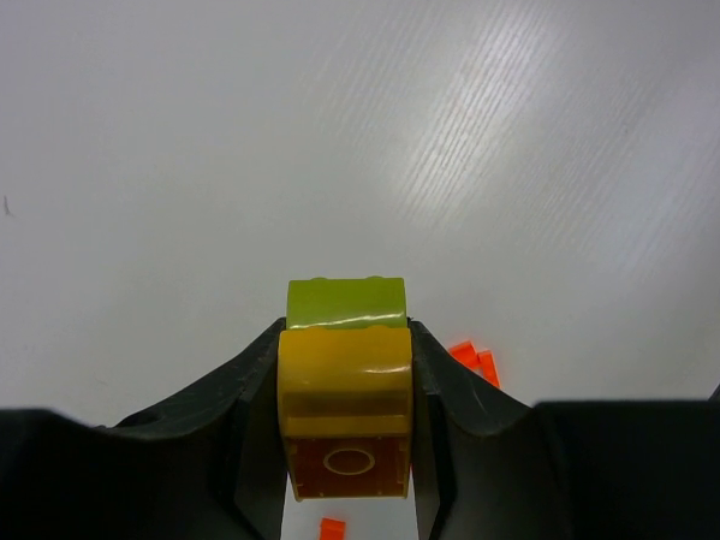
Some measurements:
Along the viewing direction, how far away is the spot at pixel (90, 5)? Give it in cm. Approx. 32.3 centimeters.
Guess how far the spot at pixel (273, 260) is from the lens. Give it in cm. Approx. 31.2 centimeters.
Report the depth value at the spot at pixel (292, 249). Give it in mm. Approx. 309 millimeters.
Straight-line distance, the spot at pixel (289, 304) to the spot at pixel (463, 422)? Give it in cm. Approx. 6.9 centimeters.
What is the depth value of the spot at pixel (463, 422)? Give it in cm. Approx. 6.5 centimeters.
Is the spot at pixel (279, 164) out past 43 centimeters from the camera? No.
